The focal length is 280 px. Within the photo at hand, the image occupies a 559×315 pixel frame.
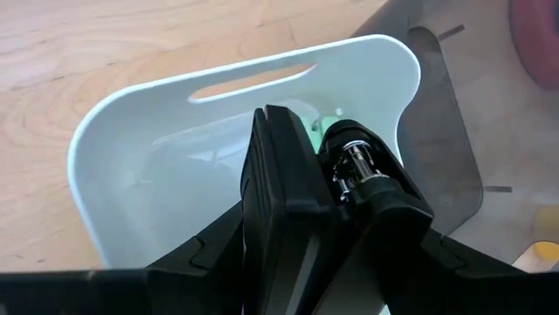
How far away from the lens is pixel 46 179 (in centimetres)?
13.4

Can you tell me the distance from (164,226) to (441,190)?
216mm

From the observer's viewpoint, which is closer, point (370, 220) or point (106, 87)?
point (370, 220)

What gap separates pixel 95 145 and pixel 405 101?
0.411 feet

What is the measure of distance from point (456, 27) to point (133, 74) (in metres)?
0.263

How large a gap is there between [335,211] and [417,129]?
0.198 m

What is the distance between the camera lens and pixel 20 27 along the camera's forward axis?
133 mm

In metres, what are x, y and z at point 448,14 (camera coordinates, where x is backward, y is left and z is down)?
(-0.244, -0.146, -0.127)

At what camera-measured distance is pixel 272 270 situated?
6.3 cm

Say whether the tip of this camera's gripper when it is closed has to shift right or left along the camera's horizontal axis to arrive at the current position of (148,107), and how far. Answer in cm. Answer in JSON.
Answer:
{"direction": "left", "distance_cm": 5.5}

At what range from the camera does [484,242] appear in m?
0.257

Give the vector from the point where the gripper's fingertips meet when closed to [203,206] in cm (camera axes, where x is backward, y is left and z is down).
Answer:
(-5.1, 5.5, 0.7)

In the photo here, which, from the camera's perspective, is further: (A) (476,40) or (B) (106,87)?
(A) (476,40)

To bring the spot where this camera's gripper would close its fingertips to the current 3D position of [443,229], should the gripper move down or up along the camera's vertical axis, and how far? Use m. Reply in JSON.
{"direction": "down", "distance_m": 0.039}

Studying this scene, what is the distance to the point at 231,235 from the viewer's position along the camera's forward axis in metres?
0.075

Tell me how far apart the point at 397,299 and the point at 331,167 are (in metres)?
0.041

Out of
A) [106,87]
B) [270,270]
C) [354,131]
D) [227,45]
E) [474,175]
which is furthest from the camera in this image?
[474,175]

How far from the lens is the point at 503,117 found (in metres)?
0.274

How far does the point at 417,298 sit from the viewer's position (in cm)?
6.9

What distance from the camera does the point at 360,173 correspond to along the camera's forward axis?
7.4 centimetres

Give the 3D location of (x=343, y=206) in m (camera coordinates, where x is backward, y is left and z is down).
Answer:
(-0.067, -0.015, 0.011)

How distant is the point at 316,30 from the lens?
196mm

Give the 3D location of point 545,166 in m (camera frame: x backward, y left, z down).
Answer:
(-0.300, -0.283, 0.007)

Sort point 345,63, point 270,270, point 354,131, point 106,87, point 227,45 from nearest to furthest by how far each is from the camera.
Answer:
1. point 270,270
2. point 354,131
3. point 345,63
4. point 106,87
5. point 227,45

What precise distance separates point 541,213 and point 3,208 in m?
0.434

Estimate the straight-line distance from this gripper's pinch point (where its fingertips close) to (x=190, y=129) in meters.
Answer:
0.085

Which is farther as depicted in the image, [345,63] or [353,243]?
[345,63]
